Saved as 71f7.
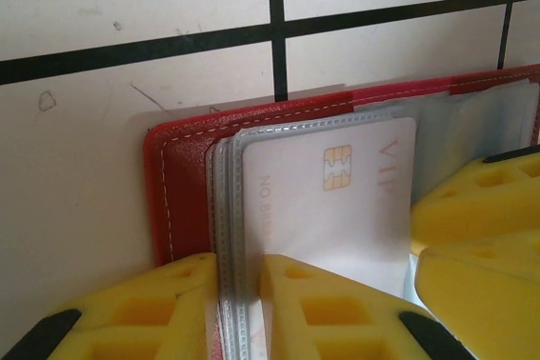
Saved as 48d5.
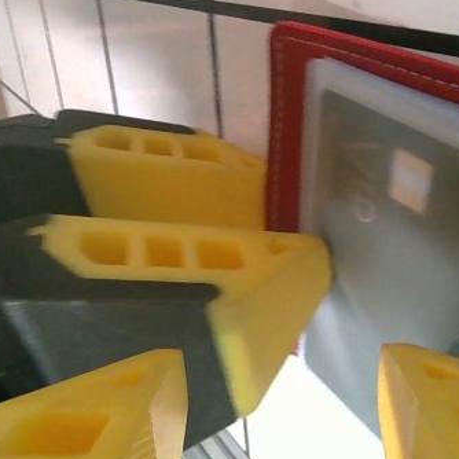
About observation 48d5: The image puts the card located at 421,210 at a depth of 10 cm.
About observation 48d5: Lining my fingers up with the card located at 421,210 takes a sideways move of 3 cm right.
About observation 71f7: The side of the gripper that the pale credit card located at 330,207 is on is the right.
